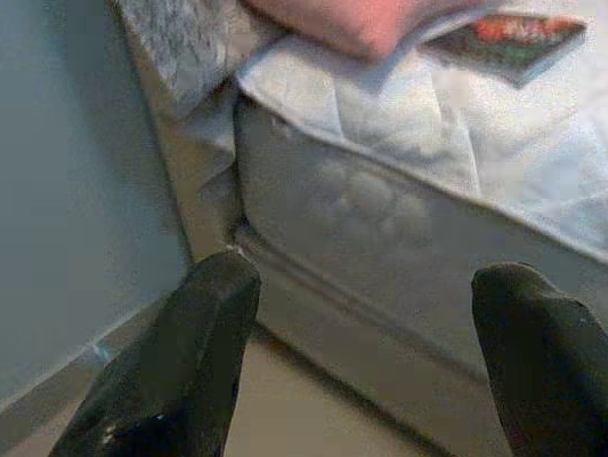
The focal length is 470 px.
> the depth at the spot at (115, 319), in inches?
37.4 inches
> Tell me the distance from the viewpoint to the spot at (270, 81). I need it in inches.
23.9 inches
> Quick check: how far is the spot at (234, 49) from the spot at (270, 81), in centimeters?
6.9 centimeters
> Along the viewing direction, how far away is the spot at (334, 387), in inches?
34.6 inches
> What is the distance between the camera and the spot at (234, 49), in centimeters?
62.3 centimeters
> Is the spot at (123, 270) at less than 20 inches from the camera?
no
